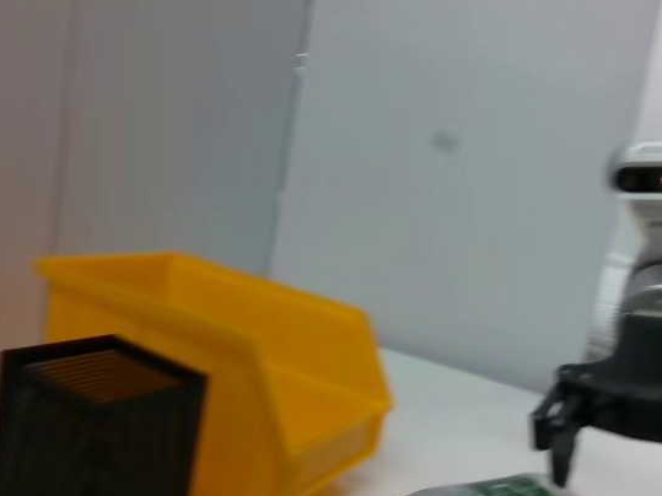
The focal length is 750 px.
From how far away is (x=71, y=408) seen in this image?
0.325 meters

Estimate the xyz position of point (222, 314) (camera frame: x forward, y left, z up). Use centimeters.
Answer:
(59.3, 8.6, -5.3)

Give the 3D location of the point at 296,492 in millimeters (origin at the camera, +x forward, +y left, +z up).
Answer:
(438, 20, -143)

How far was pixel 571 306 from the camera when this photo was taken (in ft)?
2.933

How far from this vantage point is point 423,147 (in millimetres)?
922

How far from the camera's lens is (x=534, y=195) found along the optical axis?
89.0 centimetres

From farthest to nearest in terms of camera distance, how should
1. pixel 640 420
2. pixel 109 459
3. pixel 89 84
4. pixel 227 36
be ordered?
1. pixel 227 36
2. pixel 89 84
3. pixel 640 420
4. pixel 109 459

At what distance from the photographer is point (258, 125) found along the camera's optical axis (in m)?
0.888

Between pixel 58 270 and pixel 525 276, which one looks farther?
pixel 525 276

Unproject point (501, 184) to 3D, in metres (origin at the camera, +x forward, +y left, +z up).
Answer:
(0.899, -0.204, 0.076)

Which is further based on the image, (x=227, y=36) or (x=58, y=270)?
(x=227, y=36)

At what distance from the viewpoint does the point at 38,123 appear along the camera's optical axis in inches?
22.10

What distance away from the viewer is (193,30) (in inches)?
28.33

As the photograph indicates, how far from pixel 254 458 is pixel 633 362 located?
9.31 inches

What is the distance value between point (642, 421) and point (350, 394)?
19.6cm

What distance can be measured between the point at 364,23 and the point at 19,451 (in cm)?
71.2

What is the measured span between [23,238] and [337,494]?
0.302 meters

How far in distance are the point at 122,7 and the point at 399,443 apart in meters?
0.427

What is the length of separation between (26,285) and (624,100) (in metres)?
0.656

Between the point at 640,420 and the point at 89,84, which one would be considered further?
the point at 89,84

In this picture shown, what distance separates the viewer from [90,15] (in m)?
0.587

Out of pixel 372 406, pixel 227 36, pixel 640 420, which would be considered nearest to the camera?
pixel 640 420

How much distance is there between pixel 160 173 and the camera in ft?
2.365
